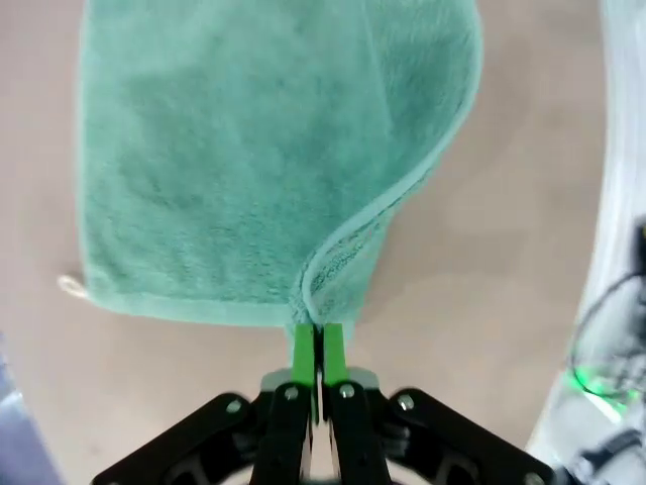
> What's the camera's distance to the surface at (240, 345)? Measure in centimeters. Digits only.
28.2
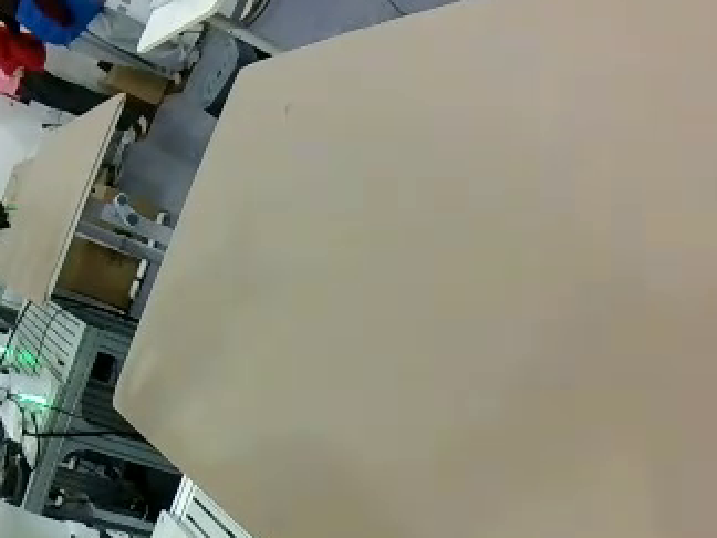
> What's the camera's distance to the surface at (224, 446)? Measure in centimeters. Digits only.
88.4
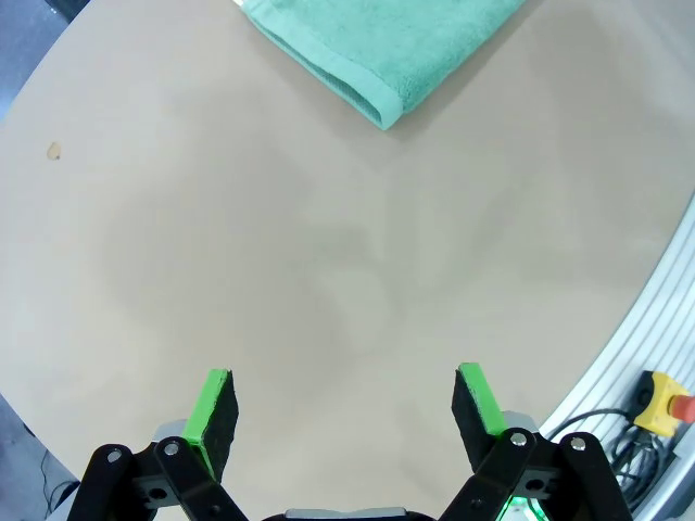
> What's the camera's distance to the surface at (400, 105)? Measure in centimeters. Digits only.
28.4
